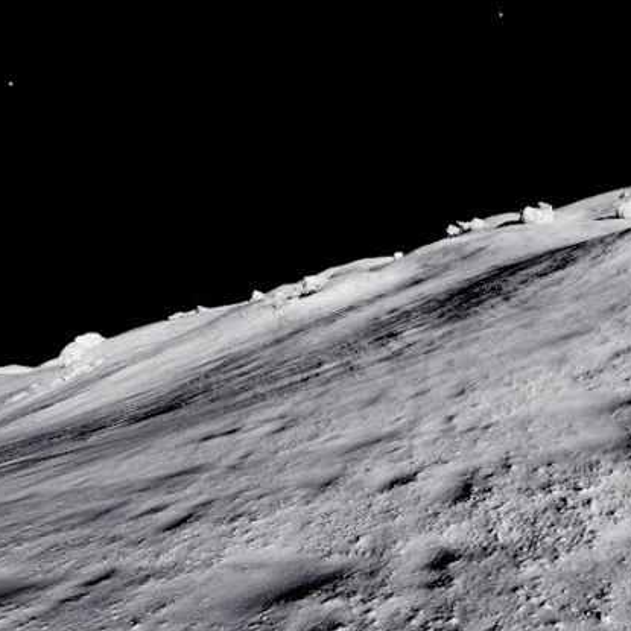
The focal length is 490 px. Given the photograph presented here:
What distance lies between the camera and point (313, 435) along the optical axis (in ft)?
32.6

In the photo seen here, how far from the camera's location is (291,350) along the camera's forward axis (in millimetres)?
27430

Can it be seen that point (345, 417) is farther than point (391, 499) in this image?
Yes

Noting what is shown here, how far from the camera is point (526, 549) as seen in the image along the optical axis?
4582mm

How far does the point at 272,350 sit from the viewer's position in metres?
30.1

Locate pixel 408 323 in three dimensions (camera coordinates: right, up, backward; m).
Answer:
(4.11, -0.38, -21.05)

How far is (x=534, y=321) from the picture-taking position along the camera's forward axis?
13884mm

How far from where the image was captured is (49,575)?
6.46m

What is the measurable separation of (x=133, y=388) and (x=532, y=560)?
33152 mm

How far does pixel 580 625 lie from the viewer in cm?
342

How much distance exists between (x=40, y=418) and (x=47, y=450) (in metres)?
18.6

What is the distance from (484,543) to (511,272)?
70.5 feet

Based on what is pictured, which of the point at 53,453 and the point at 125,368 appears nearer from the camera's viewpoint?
the point at 53,453

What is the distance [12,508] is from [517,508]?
33.2 feet

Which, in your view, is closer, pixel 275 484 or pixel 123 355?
pixel 275 484

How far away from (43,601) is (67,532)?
243cm

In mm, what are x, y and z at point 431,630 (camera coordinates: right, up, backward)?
(925, -2508, -3735)

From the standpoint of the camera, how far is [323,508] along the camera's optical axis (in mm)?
6464

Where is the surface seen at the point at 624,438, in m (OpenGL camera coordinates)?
(4.15, -1.66, -6.22)

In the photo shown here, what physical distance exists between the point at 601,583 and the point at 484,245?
182 ft

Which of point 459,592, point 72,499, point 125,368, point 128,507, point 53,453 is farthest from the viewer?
point 125,368

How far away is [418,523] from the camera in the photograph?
550cm

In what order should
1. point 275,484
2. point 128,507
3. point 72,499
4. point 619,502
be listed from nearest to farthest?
1. point 619,502
2. point 275,484
3. point 128,507
4. point 72,499
